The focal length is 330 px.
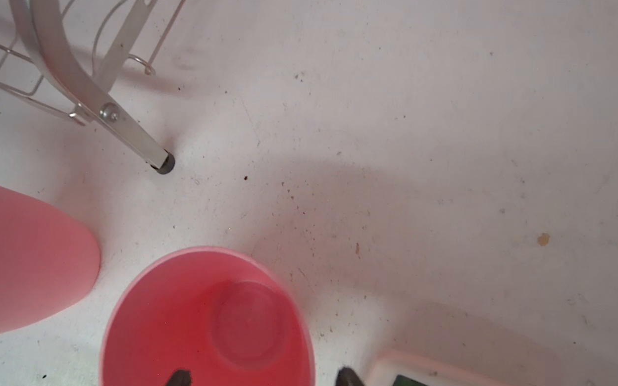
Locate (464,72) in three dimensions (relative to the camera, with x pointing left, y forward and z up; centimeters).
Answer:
(-10.3, 25.0, 7.8)

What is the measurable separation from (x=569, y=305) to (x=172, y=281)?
0.744 feet

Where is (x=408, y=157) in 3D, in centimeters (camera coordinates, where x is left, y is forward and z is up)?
(-6.4, 23.7, 2.2)

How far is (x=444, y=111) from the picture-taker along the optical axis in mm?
244

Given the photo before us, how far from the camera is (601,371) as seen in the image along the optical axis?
21.4 centimetres

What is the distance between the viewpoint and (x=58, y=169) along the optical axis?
0.230 meters

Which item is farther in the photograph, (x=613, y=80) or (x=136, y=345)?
(x=613, y=80)

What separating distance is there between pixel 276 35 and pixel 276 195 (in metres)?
0.117

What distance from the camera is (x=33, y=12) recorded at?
10.3 centimetres

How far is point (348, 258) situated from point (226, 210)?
8.8 centimetres

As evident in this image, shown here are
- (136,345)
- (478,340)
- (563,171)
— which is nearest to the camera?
(136,345)

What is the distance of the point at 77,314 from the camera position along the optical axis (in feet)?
0.689

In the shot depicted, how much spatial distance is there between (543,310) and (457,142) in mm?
106

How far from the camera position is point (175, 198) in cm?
22.8

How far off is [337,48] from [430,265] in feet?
0.512

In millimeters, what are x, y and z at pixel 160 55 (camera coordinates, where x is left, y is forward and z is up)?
(120, 250, 103)

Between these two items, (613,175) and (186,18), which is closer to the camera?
(613,175)

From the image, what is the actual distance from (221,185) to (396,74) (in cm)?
14.5

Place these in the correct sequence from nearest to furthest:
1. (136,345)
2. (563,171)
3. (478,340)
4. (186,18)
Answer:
(136,345), (478,340), (563,171), (186,18)

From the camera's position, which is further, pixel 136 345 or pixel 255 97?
pixel 255 97

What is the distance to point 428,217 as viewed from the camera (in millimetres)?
229

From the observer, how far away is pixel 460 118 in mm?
243

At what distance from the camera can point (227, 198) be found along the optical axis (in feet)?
0.749
